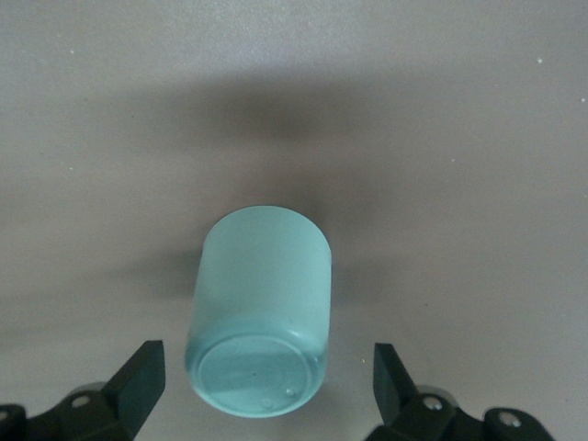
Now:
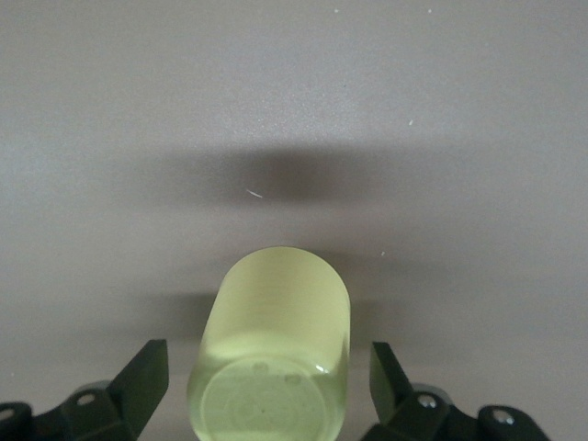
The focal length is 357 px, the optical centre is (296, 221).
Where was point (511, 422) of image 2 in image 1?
on the gripper
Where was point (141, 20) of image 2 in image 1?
out of view
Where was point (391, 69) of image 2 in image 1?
out of view
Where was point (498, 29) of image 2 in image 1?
out of view
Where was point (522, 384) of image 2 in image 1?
out of view
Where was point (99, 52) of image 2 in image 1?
out of view
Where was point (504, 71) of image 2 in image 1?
out of view
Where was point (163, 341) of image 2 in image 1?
on the gripper
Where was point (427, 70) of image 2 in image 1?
out of view
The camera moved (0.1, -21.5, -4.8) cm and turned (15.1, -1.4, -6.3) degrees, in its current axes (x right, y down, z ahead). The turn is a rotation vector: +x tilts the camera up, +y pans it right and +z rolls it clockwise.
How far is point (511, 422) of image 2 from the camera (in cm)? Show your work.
Same point in image 1: it moves with the camera, so can't triangulate
Depth by eye ≈ 9.4 cm
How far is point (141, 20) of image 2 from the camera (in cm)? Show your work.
Same point in image 1: out of view, so can't triangulate
Depth by eye ≈ 17.9 cm
